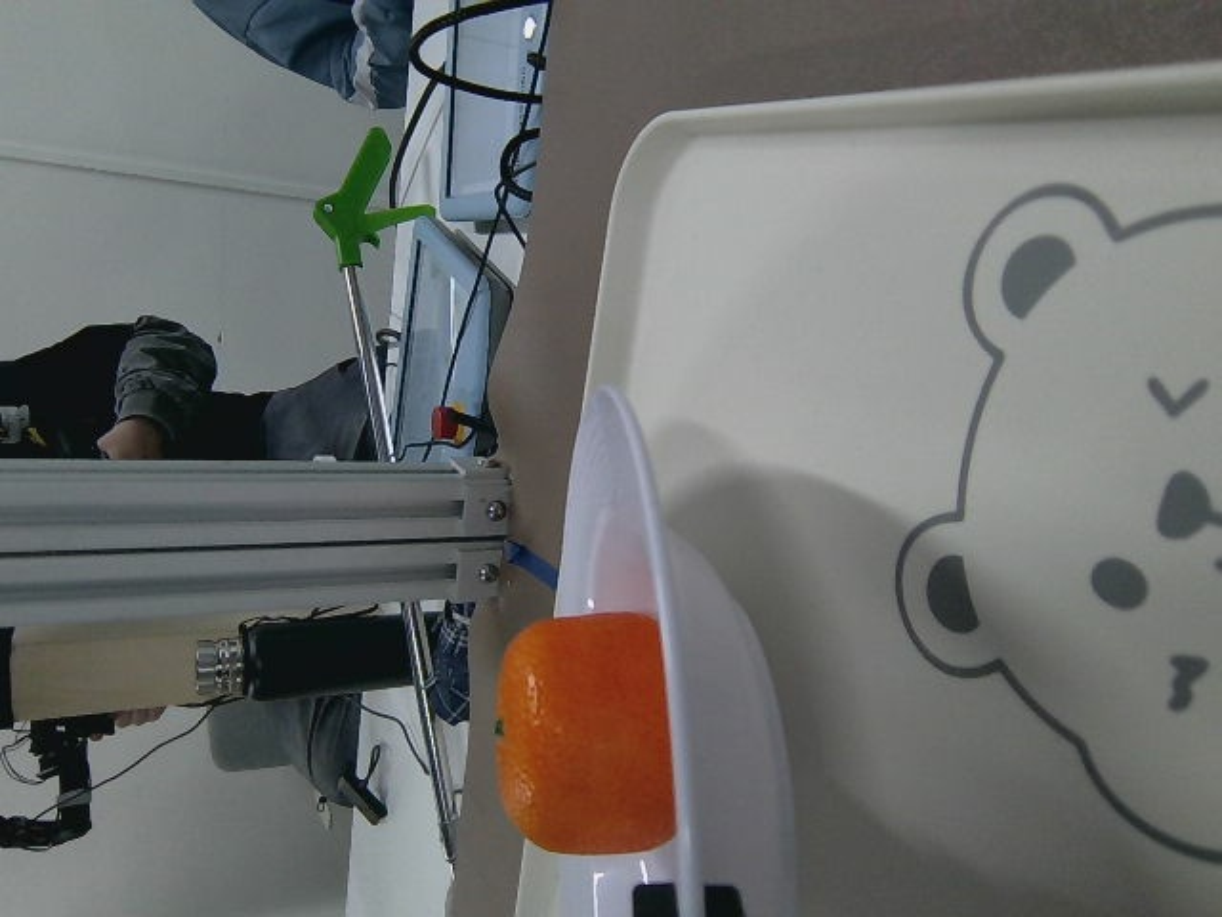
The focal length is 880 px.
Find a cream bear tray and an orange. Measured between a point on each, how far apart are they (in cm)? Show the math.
Cream bear tray: at (909, 325), depth ~ 20.7 cm
Orange: at (583, 730), depth ~ 19.3 cm
Difference across the image ~ 11.8 cm
Depth difference = 20.7 - 19.3 = 1.4 cm
Straight-line distance = sqrt(difference across the image**2 + depth difference**2) = sqrt(11.8**2 + 1.4**2) = 11.9 cm
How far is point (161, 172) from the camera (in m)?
2.02
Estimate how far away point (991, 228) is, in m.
0.19
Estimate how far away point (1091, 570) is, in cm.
16.6
